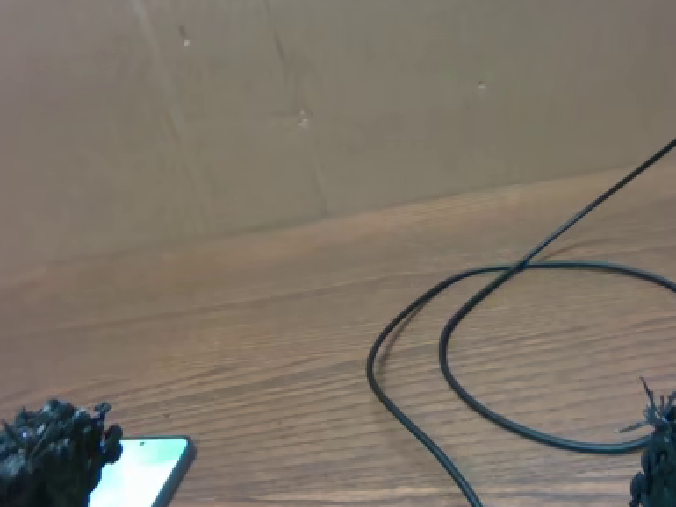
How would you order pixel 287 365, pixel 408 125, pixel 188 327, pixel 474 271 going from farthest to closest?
pixel 408 125, pixel 188 327, pixel 474 271, pixel 287 365

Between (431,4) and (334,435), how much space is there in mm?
407

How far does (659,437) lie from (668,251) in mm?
391

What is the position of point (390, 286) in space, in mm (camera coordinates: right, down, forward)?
(46, 28, 492)

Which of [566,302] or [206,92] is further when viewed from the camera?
[206,92]

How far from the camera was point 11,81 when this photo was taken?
2.162 feet

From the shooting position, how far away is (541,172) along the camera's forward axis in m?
0.591

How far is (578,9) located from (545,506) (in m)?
0.443

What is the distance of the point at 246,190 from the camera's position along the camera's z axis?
0.668 metres

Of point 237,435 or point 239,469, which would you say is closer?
point 239,469

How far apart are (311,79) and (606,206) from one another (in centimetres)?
32.0

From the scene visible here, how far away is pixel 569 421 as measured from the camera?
0.315 meters

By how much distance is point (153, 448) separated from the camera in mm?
382

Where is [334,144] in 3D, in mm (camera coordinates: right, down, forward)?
(-3, -120, 622)

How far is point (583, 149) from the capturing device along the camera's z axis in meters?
0.571

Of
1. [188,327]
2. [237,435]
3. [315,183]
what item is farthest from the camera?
[315,183]

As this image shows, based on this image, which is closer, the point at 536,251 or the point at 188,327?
the point at 536,251

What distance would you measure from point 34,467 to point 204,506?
28.5cm

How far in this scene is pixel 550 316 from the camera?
0.398 metres

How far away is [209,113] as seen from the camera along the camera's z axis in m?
0.632

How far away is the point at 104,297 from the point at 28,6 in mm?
321

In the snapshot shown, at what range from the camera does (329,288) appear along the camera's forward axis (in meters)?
0.518

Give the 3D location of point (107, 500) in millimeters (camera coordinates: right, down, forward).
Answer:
(-135, 146, 353)
